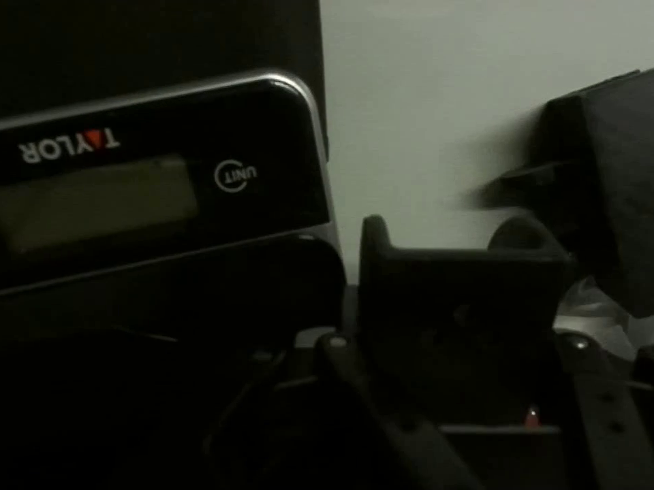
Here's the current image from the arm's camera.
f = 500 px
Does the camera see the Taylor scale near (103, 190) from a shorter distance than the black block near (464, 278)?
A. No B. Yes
A. No
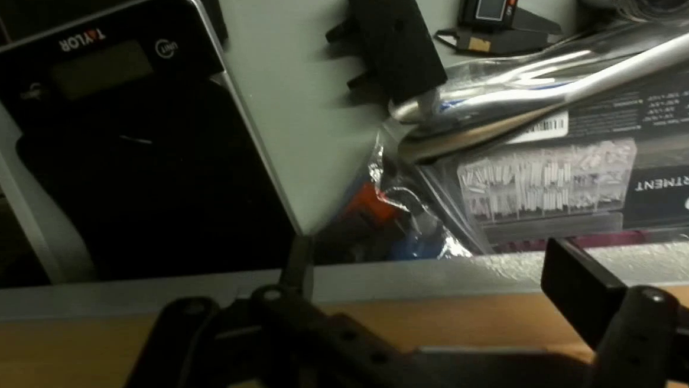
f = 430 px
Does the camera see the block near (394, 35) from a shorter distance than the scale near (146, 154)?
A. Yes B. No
A. Yes
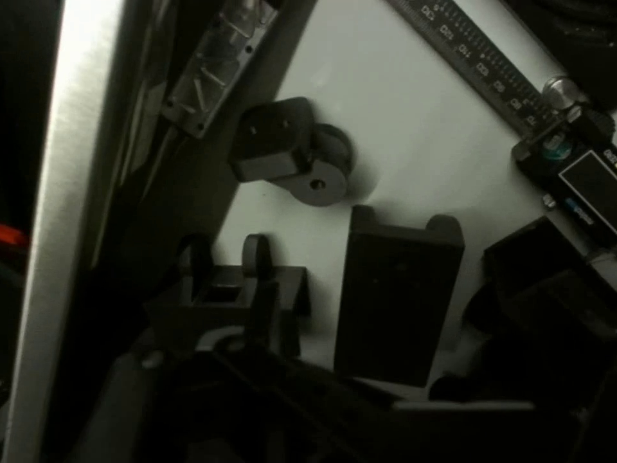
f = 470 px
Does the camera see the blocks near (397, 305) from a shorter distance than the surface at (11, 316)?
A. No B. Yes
B. Yes
